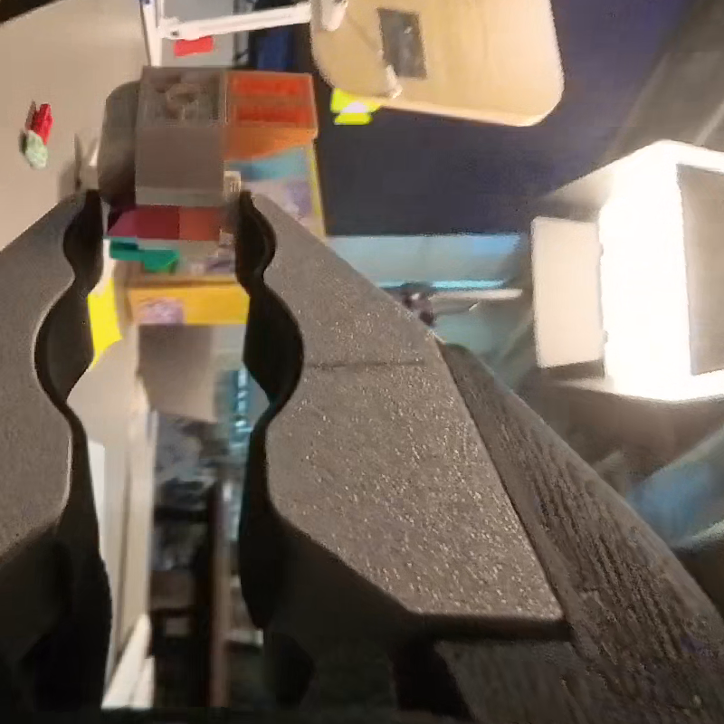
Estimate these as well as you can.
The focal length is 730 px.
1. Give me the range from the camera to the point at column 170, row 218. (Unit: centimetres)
Measured from the camera, the point at column 170, row 218 is 12.8 centimetres away.
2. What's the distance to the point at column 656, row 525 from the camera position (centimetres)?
The z-distance from the camera to the point at column 656, row 525 is 413.2 centimetres.
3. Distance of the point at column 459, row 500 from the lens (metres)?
The range from the camera to the point at column 459, row 500 is 0.081 metres.
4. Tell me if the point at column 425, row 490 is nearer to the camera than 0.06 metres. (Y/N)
N.
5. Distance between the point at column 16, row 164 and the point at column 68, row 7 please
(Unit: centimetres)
A straight line from the point at column 16, row 164 to the point at column 68, row 7 would be 11.9 centimetres long.
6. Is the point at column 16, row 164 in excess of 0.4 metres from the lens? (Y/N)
N.
